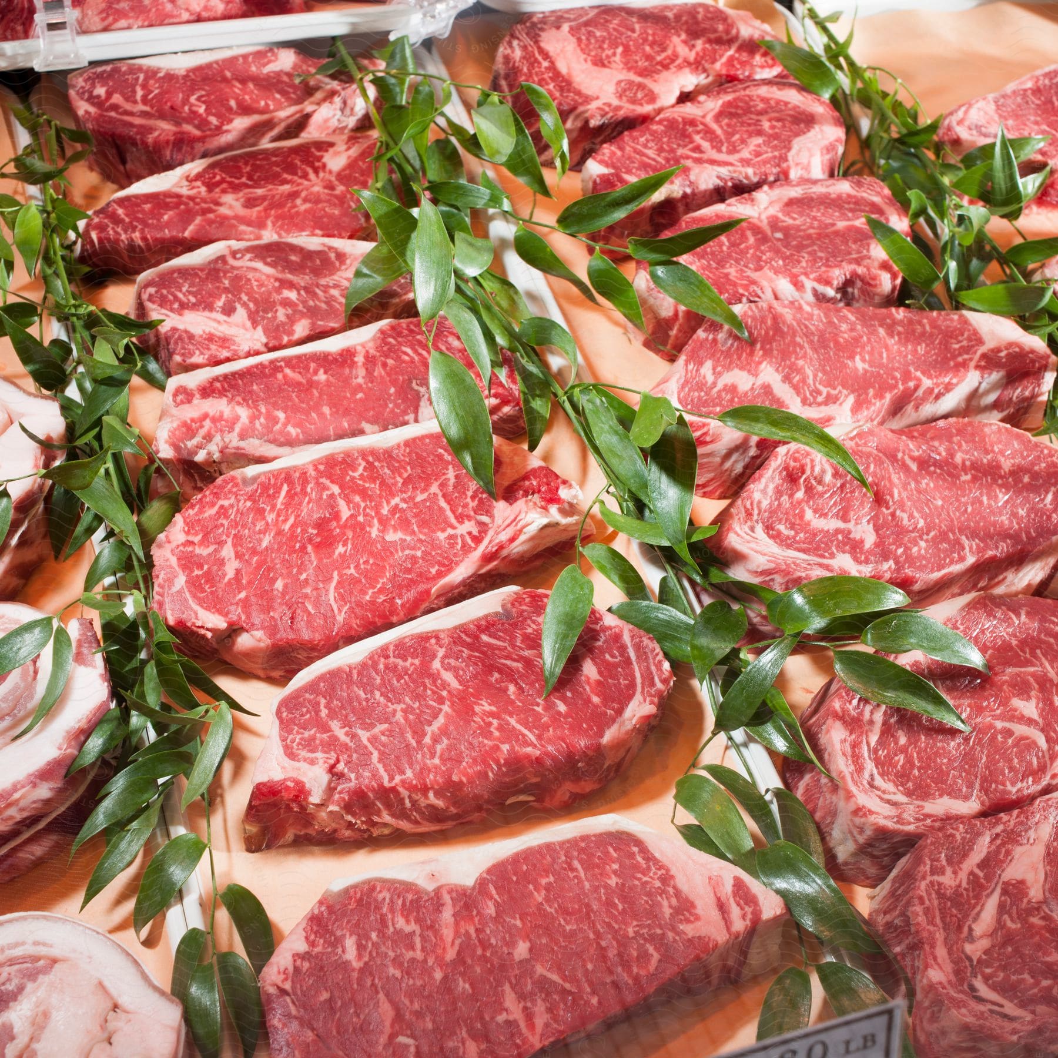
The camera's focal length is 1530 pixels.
> To grasp the ribeye steak at (349, 546), what opening width is needed?
3.6 inches.
> Estimate the physical length of the green leaf at (792, 434) from the picture.
2.7 inches.
> How long is it, the ribeye steak at (349, 546)?
8.1 inches.
> What distance separates the green leaf at (792, 434) from the ribeye steak at (349, 546)?
8.4 inches.
